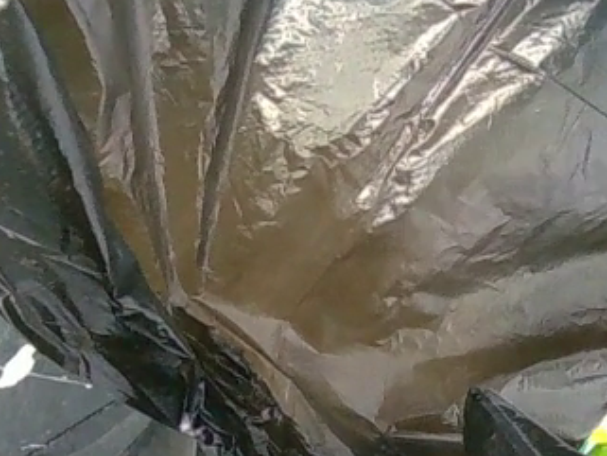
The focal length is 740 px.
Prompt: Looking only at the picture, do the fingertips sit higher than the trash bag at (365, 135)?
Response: no

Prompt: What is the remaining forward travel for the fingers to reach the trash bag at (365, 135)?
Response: 3.1cm

